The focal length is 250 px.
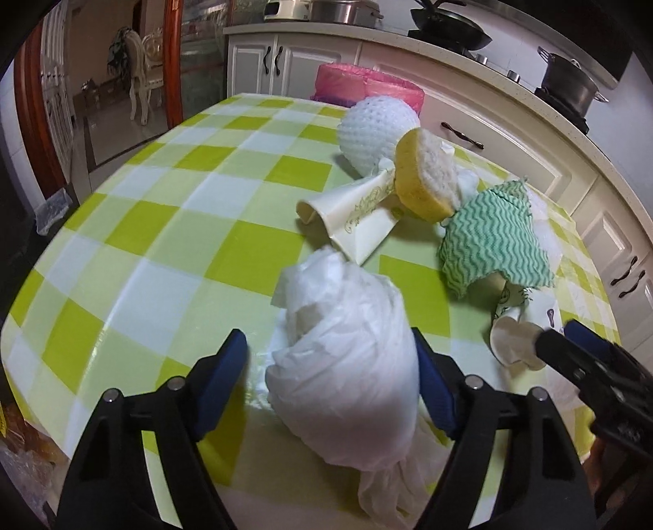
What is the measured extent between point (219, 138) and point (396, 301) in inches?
11.66

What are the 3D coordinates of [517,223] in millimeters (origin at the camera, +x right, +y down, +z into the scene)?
(151, -36, 154)

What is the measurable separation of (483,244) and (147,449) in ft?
0.789

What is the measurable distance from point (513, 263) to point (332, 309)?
5.35 inches

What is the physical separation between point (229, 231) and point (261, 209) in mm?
34

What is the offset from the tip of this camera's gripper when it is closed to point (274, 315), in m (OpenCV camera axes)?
(-0.030, -0.007, 0.013)

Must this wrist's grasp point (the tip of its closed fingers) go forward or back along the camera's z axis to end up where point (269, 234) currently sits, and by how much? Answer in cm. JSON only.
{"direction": "forward", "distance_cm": 5.0}

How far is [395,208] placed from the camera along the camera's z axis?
19.4cm

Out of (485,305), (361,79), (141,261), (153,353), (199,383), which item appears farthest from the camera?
(361,79)

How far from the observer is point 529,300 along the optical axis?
0.124 meters

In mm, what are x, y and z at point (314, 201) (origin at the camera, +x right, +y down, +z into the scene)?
(-7, -41, 151)

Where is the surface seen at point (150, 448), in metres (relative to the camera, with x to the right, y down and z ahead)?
(-0.092, 0.094, 0.081)

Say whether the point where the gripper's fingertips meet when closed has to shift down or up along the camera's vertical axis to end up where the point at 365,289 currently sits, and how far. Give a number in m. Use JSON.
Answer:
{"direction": "up", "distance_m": 0.027}

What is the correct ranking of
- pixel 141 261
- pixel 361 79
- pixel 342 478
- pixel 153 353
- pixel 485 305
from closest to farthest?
pixel 342 478
pixel 153 353
pixel 141 261
pixel 485 305
pixel 361 79

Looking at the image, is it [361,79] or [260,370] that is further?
[361,79]

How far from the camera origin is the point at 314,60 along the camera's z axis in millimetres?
635

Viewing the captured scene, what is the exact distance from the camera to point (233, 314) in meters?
0.139

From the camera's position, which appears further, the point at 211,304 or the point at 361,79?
the point at 361,79

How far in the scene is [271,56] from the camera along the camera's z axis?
2.309 feet

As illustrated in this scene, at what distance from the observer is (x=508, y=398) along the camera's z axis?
6.1 centimetres

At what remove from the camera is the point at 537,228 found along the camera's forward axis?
0.538 feet

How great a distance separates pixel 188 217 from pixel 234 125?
199 millimetres

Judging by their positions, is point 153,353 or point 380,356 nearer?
point 380,356

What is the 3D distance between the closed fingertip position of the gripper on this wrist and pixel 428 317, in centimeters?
7.5

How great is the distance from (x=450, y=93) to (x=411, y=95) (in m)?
0.187

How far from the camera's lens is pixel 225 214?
0.611 ft

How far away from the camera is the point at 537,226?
0.166m
